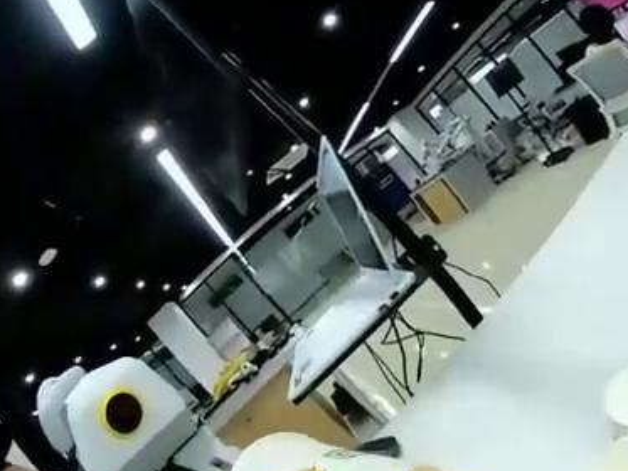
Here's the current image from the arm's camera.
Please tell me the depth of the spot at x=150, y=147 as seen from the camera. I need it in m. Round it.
approx. 3.14 m
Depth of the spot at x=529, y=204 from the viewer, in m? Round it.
approx. 3.06 m
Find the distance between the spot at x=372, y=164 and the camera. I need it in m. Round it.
approx. 5.39 m
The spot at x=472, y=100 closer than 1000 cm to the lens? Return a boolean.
true
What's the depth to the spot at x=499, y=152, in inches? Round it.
approx. 182 in
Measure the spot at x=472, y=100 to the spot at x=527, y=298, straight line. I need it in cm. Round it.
approx. 542 cm
